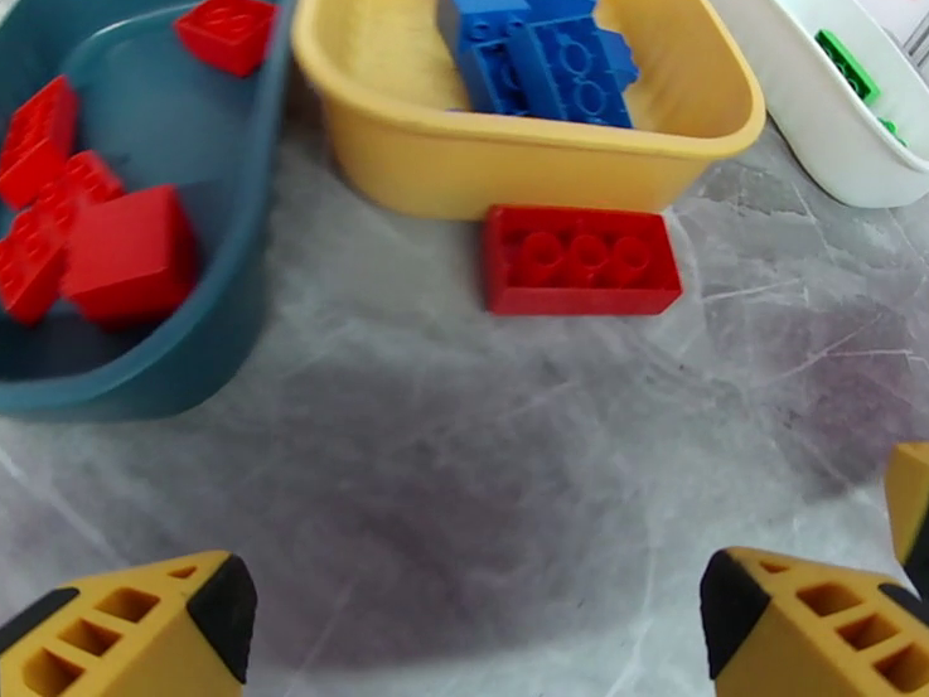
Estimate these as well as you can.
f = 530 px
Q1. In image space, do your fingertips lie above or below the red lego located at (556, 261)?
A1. below

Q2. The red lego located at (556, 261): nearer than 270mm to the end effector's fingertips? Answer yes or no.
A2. yes

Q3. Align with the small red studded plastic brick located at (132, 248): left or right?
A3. left

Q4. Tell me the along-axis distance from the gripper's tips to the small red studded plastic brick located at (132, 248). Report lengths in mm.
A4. 69mm

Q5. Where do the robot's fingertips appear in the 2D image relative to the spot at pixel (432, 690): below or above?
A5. above

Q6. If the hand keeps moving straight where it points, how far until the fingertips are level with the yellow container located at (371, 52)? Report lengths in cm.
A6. 19.0cm

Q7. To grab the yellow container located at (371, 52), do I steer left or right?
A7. left

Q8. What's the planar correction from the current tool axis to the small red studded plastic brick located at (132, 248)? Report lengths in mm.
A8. left 105mm / up 45mm

